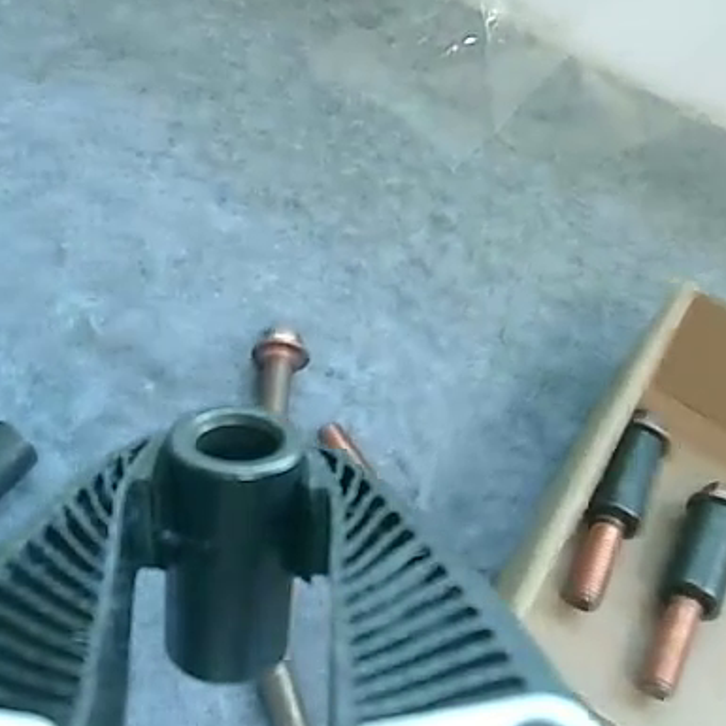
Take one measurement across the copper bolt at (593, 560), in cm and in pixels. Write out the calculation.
Real size: about 3.0 cm
Endpoints: (577, 608), (608, 519)
Apparent size = sqrt((608 - 577)^2 + (608 - 519)^2) = 94 px
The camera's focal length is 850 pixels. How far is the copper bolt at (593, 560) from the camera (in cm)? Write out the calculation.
Distance = focal length * real size / apparent size = 850 * 3.0 / 94 = 27.1 cm
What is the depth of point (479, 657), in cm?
8.3
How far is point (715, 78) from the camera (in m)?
0.45
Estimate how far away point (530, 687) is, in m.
0.08
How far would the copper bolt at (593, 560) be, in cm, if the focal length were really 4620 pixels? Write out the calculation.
Distance = focal length * real size / apparent size = 4620 * 3.0 / 94 = 147.4 cm
